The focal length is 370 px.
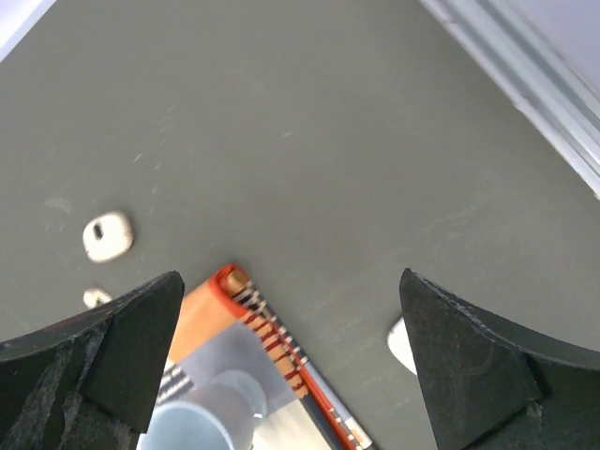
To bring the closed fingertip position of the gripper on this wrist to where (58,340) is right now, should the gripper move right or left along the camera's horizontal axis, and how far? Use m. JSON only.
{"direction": "left", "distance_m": 0.048}

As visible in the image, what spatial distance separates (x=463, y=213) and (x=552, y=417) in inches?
10.92

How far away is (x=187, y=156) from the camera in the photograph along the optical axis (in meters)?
0.387

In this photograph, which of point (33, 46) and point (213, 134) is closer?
point (213, 134)

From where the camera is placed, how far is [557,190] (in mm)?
298

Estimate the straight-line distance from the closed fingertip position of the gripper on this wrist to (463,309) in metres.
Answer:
0.069

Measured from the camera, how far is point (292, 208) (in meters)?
0.357

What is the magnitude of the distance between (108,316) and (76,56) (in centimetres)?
45.6

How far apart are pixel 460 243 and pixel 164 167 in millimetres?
306

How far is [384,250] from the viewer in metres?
0.333

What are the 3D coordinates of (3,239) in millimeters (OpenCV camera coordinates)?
(-370, 14, 453)

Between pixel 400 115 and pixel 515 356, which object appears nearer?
pixel 515 356

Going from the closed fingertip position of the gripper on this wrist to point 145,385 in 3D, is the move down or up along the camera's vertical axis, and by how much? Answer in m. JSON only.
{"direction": "down", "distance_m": 0.029}

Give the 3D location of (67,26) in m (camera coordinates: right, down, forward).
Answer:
(-0.276, -0.239, 0.432)

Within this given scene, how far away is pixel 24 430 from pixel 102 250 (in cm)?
36.3

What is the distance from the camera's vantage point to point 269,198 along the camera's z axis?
0.363m

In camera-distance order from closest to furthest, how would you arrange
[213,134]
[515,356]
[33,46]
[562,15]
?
[515,356] < [562,15] < [213,134] < [33,46]

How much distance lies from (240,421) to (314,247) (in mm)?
161

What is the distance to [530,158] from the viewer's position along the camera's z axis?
0.304m

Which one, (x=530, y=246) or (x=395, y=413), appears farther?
(x=395, y=413)

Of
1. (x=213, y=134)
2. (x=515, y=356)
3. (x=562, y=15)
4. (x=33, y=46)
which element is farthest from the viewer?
(x=33, y=46)

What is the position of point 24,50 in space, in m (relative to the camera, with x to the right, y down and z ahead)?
(-0.339, -0.219, 0.448)

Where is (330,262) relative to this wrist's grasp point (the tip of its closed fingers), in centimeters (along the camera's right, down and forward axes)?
(3.3, 1.3, 19.7)

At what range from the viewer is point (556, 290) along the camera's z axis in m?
0.297

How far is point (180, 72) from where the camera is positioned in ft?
1.283

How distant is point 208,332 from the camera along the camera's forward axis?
35.7cm

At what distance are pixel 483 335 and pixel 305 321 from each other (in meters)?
0.278
